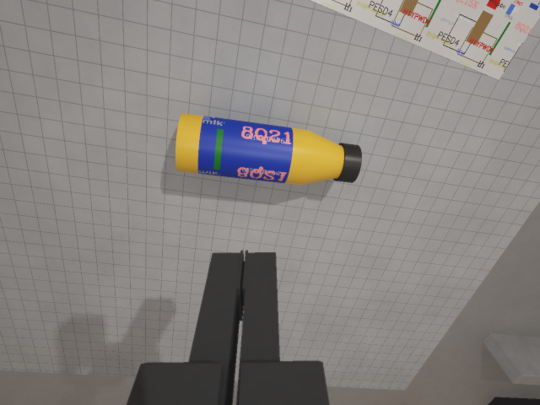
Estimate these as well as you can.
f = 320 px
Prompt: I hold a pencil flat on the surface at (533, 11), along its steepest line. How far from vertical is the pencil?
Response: 90 degrees.

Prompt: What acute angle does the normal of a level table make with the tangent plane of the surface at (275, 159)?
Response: 79 degrees.

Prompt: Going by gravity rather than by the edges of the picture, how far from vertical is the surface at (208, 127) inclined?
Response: 33 degrees.

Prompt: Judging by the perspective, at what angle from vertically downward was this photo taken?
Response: 31 degrees.

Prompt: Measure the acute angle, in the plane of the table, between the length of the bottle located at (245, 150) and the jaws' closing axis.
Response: 9 degrees.

